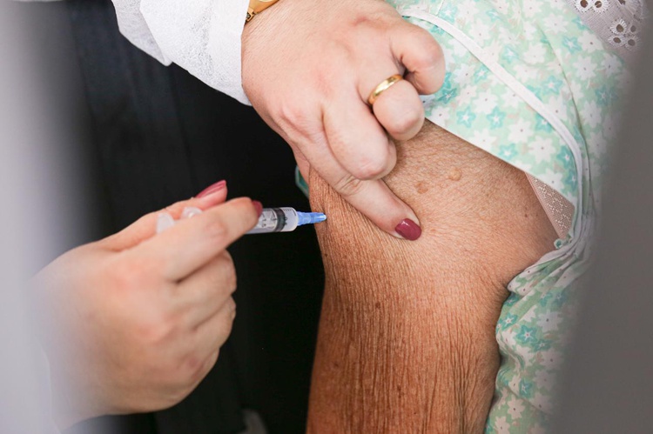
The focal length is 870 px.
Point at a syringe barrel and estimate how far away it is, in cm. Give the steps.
Pixel: (276, 221)
Edges: (247, 232), (297, 216)
Apparent span = sqrt((297 - 247)^2 + (232 - 216)^2) = 52 px
True span ≈ 2.3 cm
Distance from the camera = focal length * true span / apparent span = 870 * 2.3 / 52 = 38.5 cm
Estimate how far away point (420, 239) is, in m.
0.400
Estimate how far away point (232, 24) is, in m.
0.406
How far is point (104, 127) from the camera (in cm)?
51.6
